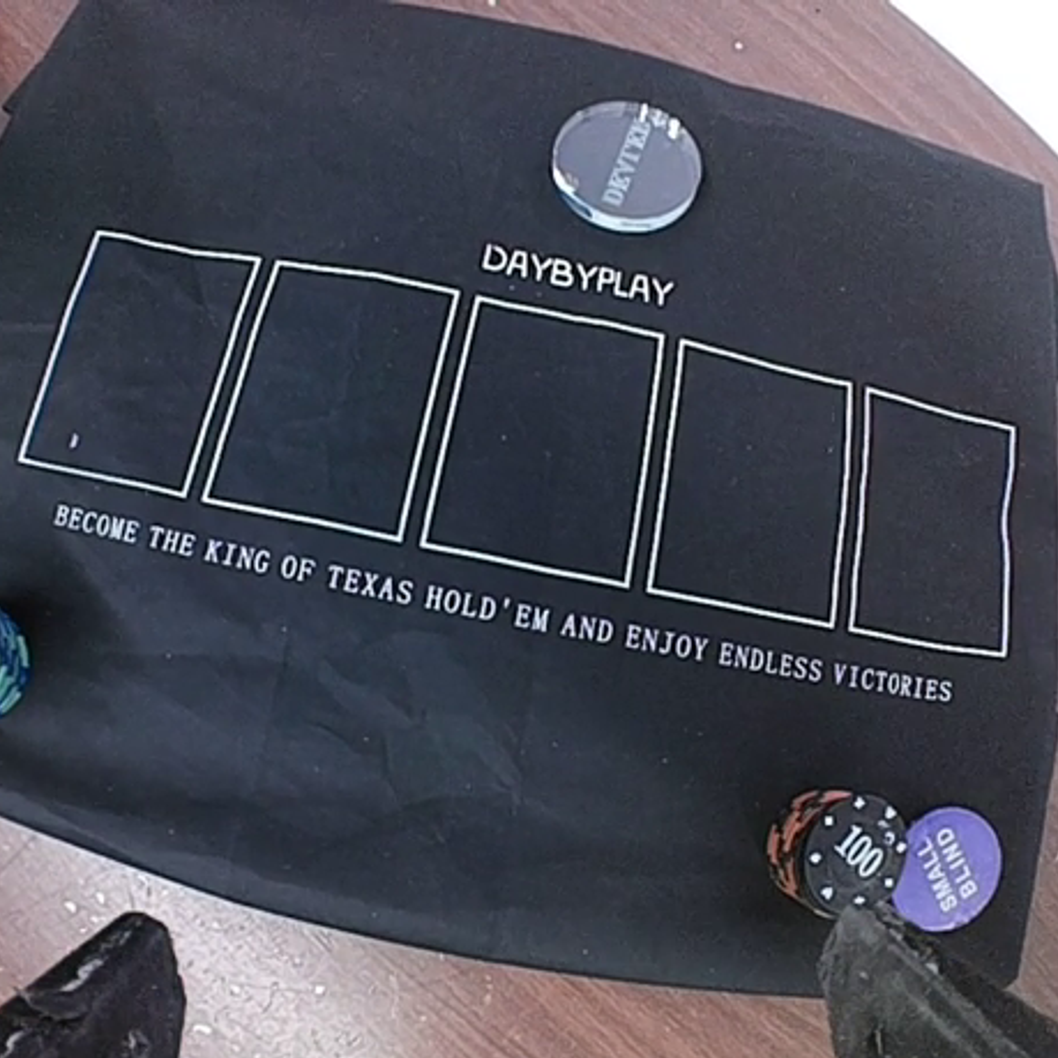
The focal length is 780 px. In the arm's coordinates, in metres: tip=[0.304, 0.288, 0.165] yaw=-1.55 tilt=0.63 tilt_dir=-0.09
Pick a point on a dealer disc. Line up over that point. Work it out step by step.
Dealer disc: at (628, 162)
Where the gripper would land: (464, 824)
Offset right in the picture ≈ 0.065 m
Offset up in the picture ≈ 0.244 m
Picture right, in the arm's axes = (cos(yaw), sin(yaw)) = (cos(-1.55), sin(-1.55)) = (0.021, -1.000)
Picture up, in the arm's axes = (-sin(yaw), cos(yaw)) = (1.000, 0.021)
Move = offset right * picture right + offset up * picture up = 0.065 * (0.021, -1.000) + 0.244 * (1.000, 0.021) = (0.245, -0.060) m
Goal = tip + move = (0.304, 0.288) + (0.245, -0.060) = (0.549, 0.228) m
Distance to move = sqrt(0.245^2 + (-0.060)^2) = 0.252 m
Lined up to begin with (within 0.02 m)? 0.252 >= 0.02, so no
